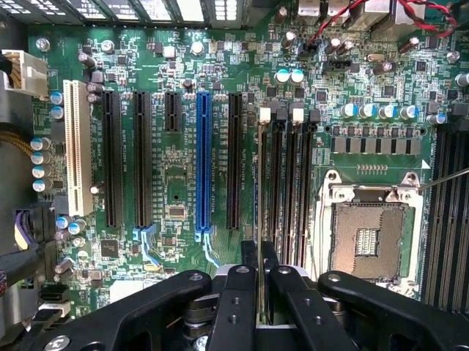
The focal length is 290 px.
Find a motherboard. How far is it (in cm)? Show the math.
Pixel: (176, 197)
Edge pixels: (33, 170), (434, 149)
Size in pixels = √((434 - 33)² + (170 - 149)²) = 402 px
Real size ≈ 27.1 cm
Depth = focal length × real size / size in pixels = 290 × 27.1 / 402 = 19.5 cm
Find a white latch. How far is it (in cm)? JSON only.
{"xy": [264, 114], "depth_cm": 17.6}
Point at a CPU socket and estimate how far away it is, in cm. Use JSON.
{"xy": [370, 238], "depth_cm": 20.3}
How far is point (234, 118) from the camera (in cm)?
18.7
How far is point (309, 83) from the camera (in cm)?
19.2
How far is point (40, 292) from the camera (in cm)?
20.0
